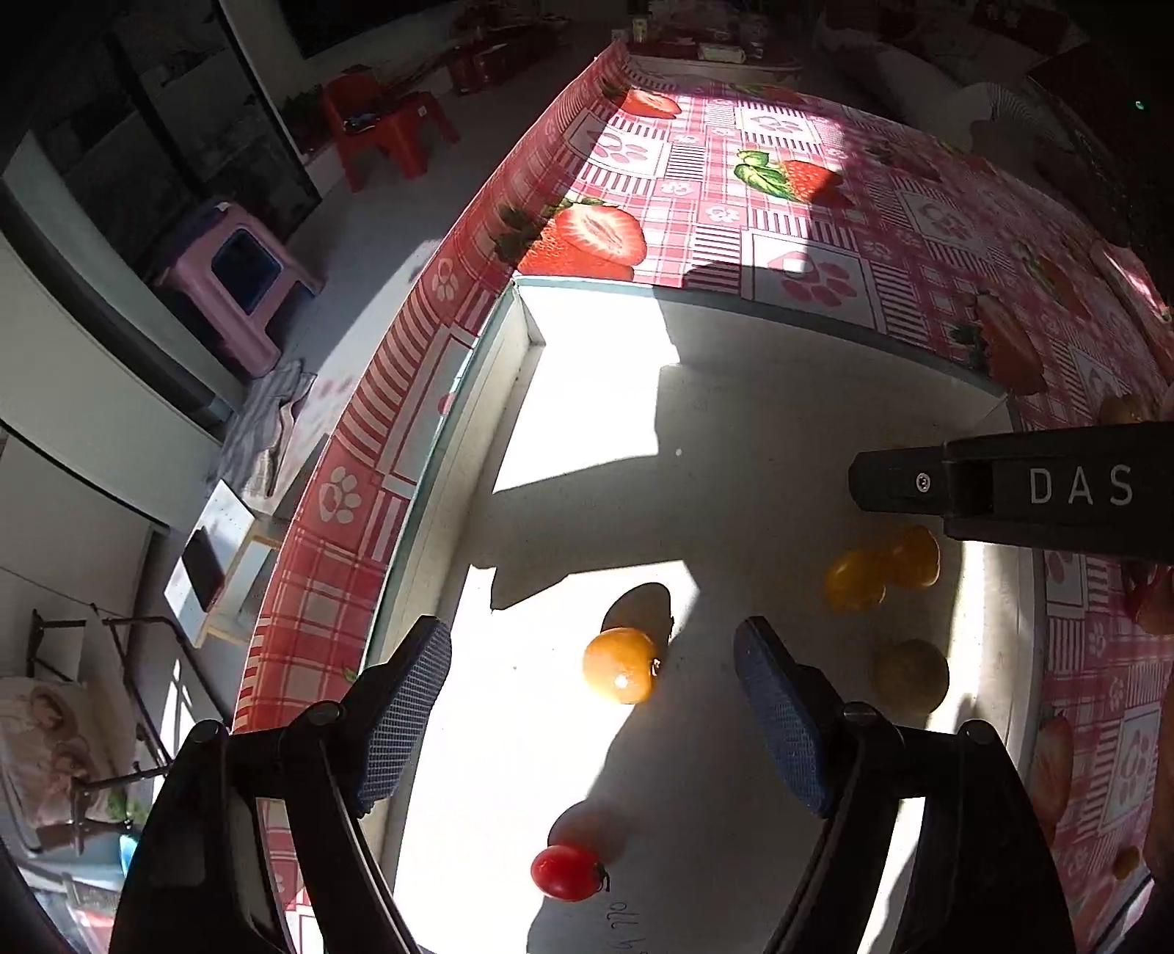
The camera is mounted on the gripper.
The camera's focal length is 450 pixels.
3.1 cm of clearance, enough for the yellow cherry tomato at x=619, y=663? Yes
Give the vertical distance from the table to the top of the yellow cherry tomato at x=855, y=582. About 2.1 cm
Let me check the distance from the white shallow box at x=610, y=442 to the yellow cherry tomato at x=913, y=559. About 11.3 cm
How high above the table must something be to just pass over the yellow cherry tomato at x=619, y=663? About 2.4 cm
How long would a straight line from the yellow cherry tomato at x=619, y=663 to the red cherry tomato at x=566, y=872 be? About 6.5 cm
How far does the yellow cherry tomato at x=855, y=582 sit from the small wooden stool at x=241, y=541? About 82.5 cm
